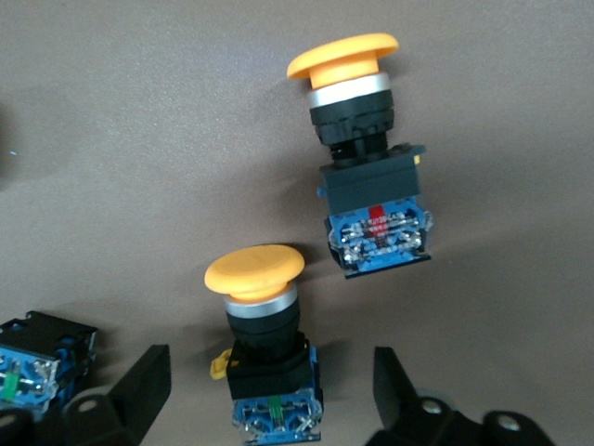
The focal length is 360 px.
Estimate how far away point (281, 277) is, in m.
0.135
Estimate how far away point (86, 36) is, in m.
0.146
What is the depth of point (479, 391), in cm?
16.9
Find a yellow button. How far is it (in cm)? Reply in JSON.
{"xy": [345, 59], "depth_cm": 11.8}
